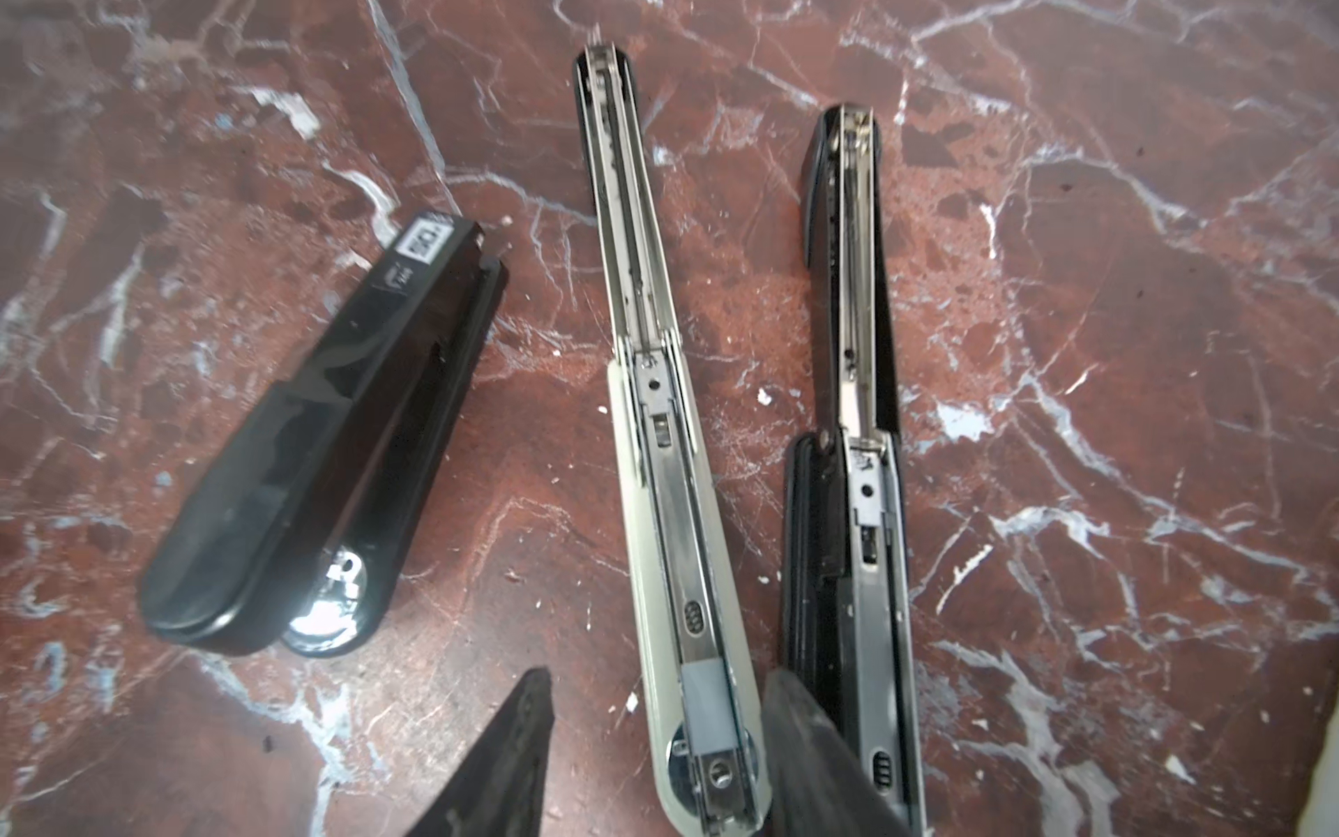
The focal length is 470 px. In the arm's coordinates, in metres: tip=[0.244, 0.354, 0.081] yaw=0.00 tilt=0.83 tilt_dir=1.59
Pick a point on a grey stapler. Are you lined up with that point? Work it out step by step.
Grey stapler: at (653, 435)
Where the gripper would land if lowered straight down: (651, 661)
Offset right in the picture: about 0.001 m
Offset up in the picture: about 0.066 m
Picture right, in the arm's axes = (cos(yaw), sin(yaw)) = (cos(0.00), sin(0.00)) = (1.000, 0.000)
Picture up, in the arm's axes = (-sin(yaw), cos(yaw)) = (0.000, 1.000)
Move = offset right * picture right + offset up * picture up = 0.001 * (1.000, 0.000) + 0.066 * (0.000, 1.000) = (0.001, 0.066) m
New position = tip + move = (0.244, 0.354) + (0.001, 0.066) = (0.245, 0.420) m
Length of the move = sqrt(0.001^2 + 0.066^2) = 0.066 m
Lined up (within 0.02 m)? 0.066 >= 0.02, so no
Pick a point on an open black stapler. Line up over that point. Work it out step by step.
Open black stapler: at (846, 435)
Where the gripper would land if lowered straight down: (651, 661)
Offset right in the picture: about 0.065 m
Offset up in the picture: about 0.064 m
Picture right, in the arm's axes = (cos(yaw), sin(yaw)) = (cos(0.00), sin(0.00)) = (1.000, 0.000)
Picture up, in the arm's axes = (-sin(yaw), cos(yaw)) = (0.000, 1.000)
Move = offset right * picture right + offset up * picture up = 0.065 * (1.000, 0.000) + 0.064 * (0.000, 1.000) = (0.065, 0.064) m
New position = tip + move = (0.244, 0.354) + (0.065, 0.064) = (0.309, 0.418) m
Length of the move = sqrt(0.065^2 + 0.064^2) = 0.091 m
Lined up before the move (within 0.02 m)? 0.091 >= 0.02, so no
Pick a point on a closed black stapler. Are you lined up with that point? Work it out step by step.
Closed black stapler: at (319, 464)
Where the gripper would land if lowered straight down: (651, 661)
Offset right in the picture: about -0.087 m
Offset up in the picture: about 0.048 m
Picture right, in the arm's axes = (cos(yaw), sin(yaw)) = (cos(0.00), sin(0.00)) = (1.000, 0.000)
Picture up, in the arm's axes = (-sin(yaw), cos(yaw)) = (0.000, 1.000)
Move = offset right * picture right + offset up * picture up = -0.087 * (1.000, 0.000) + 0.048 * (0.000, 1.000) = (-0.087, 0.048) m
New position = tip + move = (0.244, 0.354) + (-0.087, 0.048) = (0.157, 0.402) m
Length of the move = sqrt((-0.087)^2 + 0.048^2) = 0.099 m
Lined up (within 0.02 m)? 0.099 >= 0.02, so no
